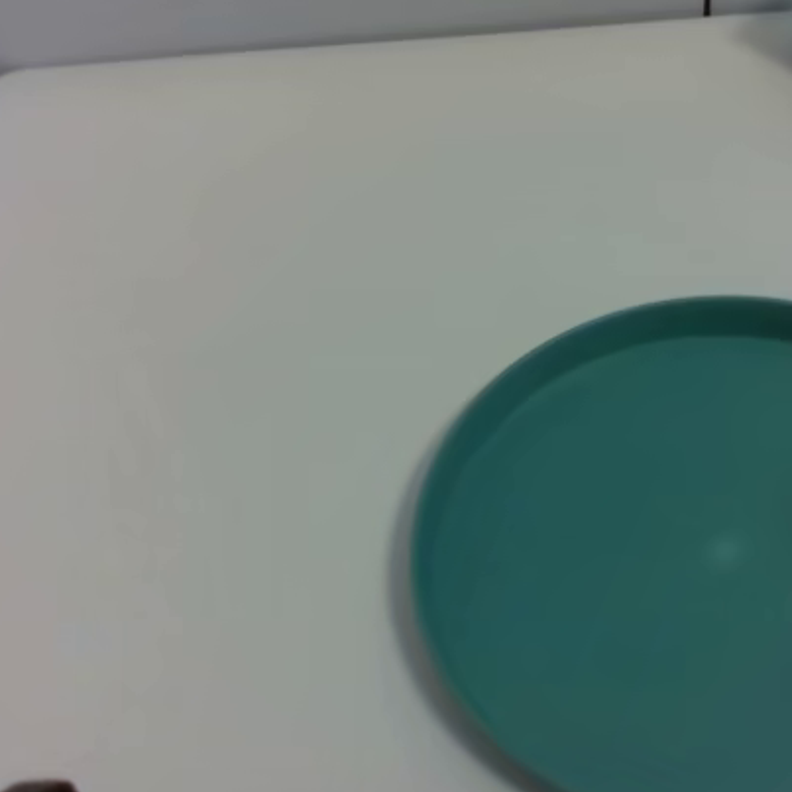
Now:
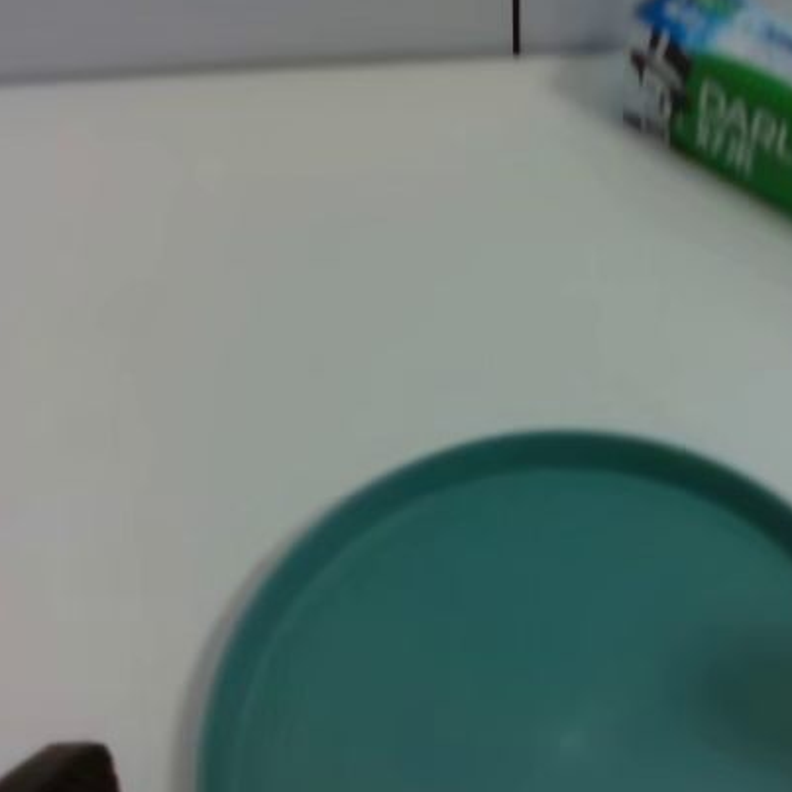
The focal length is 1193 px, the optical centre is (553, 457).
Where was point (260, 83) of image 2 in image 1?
[478, 42]
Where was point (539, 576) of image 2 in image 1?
[698, 414]
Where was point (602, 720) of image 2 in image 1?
[748, 524]
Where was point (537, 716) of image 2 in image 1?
[690, 518]
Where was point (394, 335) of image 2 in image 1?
[581, 232]
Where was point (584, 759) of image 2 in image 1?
[730, 553]
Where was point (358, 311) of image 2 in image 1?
[552, 214]
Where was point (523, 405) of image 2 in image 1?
[692, 287]
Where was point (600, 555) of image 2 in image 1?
[754, 399]
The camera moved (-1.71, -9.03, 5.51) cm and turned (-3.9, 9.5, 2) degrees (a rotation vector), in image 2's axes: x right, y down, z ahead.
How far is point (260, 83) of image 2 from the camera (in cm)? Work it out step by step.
Match in image 1: (478, 42)
Lens distortion: small
Corrected for the turn = (478, 42) rotated by (3.9, -9.5, -2) degrees = (254, -57)
Parallax in y = -57 - 83 = -140 px
Pixels from centre = -57 - 457 = -514 px
Depth = (focal length × move down - pixels from centre × move ahead) / parallax = (1193 × (-9.03) - (-514) × 5.51) / (-140) = (-10772.79 - (-2832.14)) / (-140) = -7940.65 / (-140) = 56.7 cm
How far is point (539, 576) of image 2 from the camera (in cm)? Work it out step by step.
Match in image 1: (698, 414)
Lens distortion: small
Corrected for the turn = (698, 414) rotated by (3.9, -9.5, -2) degrees = (497, 331)
Parallax in y = 331 - 576 = -245 px
Pixels from centre = 331 - 457 = -126 px
Depth = (focal length × move down - pixels from centre × move ahead) / parallax = (1193 × (-9.03) - (-126) × 5.51) / (-245) = (-10772.79 - (-694.26)) / (-245) = -10078.53 / (-245) = 41.1 cm
